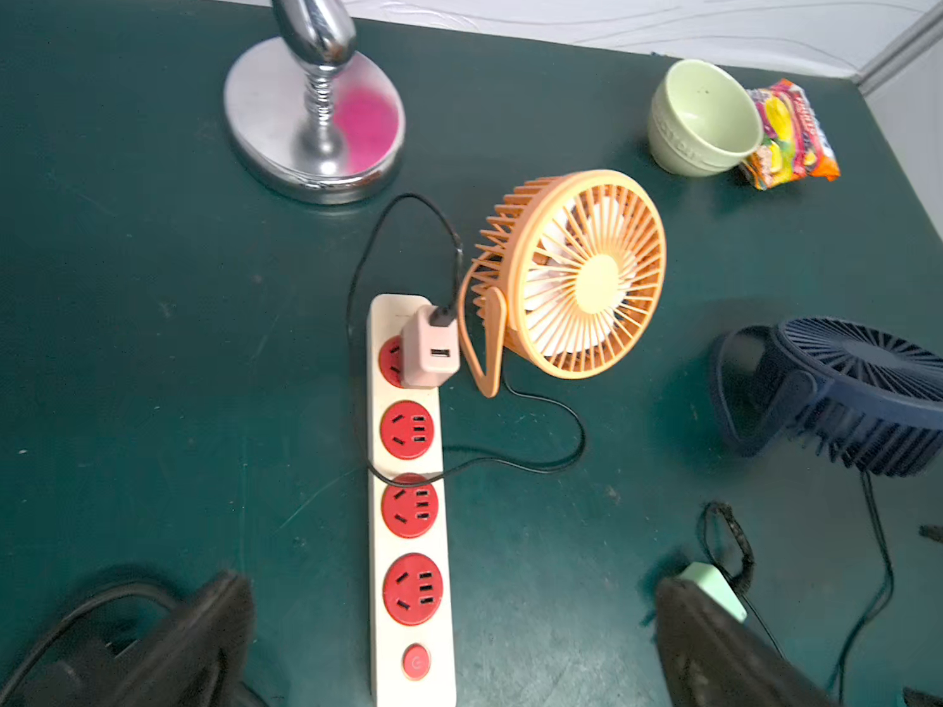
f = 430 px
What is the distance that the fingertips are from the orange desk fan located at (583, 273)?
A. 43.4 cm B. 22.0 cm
B
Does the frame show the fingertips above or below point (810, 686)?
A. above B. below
A
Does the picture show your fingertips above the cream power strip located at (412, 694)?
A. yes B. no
A
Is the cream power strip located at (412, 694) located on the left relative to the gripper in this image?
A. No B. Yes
B
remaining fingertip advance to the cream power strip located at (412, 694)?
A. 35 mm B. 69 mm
B
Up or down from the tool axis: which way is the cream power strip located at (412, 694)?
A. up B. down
B
